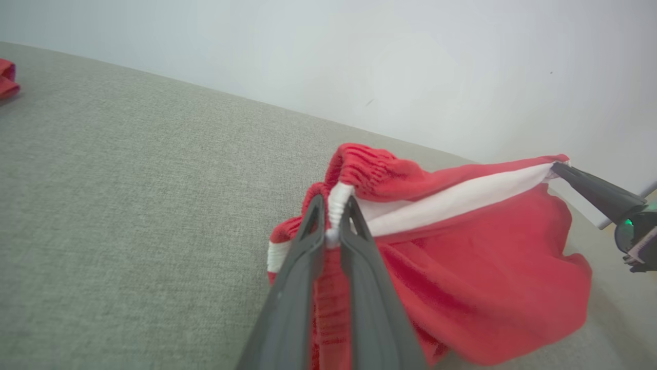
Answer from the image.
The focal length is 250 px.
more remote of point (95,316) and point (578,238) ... point (578,238)
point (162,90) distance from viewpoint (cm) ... 27
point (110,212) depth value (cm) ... 14
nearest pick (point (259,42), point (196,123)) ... point (196,123)
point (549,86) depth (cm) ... 59
